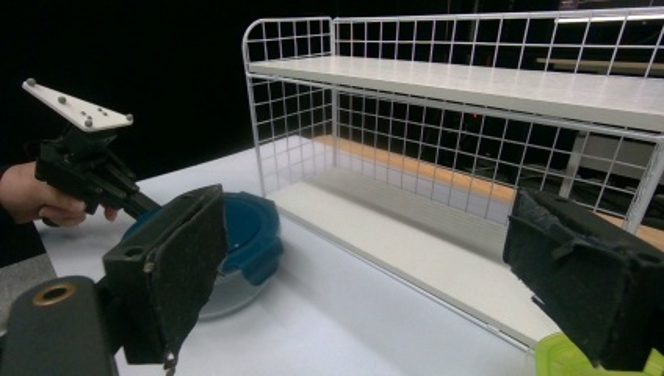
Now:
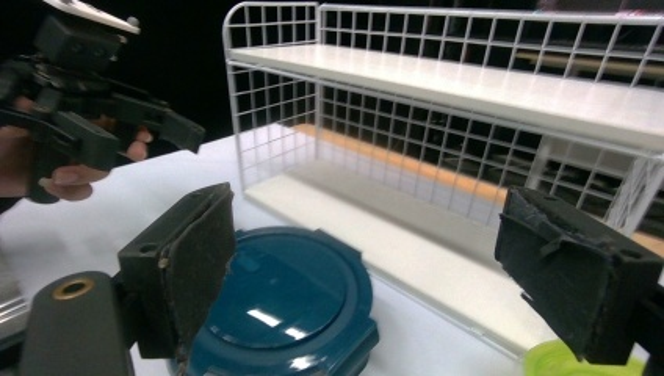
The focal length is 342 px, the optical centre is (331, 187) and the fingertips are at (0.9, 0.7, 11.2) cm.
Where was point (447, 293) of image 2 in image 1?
[463, 292]
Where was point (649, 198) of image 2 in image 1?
[651, 188]
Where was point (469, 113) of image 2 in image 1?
[482, 109]
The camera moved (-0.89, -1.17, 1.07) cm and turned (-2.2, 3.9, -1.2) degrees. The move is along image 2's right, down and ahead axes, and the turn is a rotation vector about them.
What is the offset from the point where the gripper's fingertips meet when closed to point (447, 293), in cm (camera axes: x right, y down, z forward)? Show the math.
Match in image 1: (463, 292)
Lens distortion: small
Without the rotation = (463, 292) rotated by (2.2, -3.9, 1.2) degrees = (434, 278)
Parallax in y = 278 - 293 = -15 px
Pixels from centre = 278 - 187 = 91 px
Depth = (focal length × move down - pixels from centre × move ahead) / parallax = (342 × (-1.17) - 91 × 1.07) / (-15) = (-400.14 - 97.37) / (-15) = -497.51 / (-15) = 33.2 cm
Right of the camera ≈ 11.3 cm
Down from the camera ≈ 10.4 cm
From the fingertips = (right, down, depth) - fingertips = (11.3, 10.4, 33.2) - (0.9, 0.7, 11.2) = (10.4, 9.7, 22.0) cm
Would the fingertips close on that exact spot? no
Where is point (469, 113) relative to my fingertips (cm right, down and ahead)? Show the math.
Match in image 1: (482, 109)
Lens distortion: small
Without the rotation = (482, 109) rotated by (2.2, -3.9, 1.2) degrees = (458, 100)
Parallax in y = 100 - 113 = -13 px
Pixels from centre = 100 - 187 = -87 px
Depth = (focal length × move down - pixels from centre × move ahead) / parallax = (342 × (-1.17) - (-87) × 1.07) / (-13) = (-400.14 - (-93.09)) / (-13) = -307.05 / (-13) = 23.6 cm
Right of the camera = (x - centre x) × depth / focal length = (469 - 331) × 23.6 / 342 = 9.5 cm
Down from the camera = (y - centre y) × depth / focal length = (113 - 187) × 23.6 / 342 = -5.1 cm
From the fingertips = (right, down, depth) - fingertips = (9.5, -5.1, 23.6) - (0.9, 0.7, 11.2) = (8.6, -5.8, 12.4) cm
Would the fingertips close on that exact spot? no
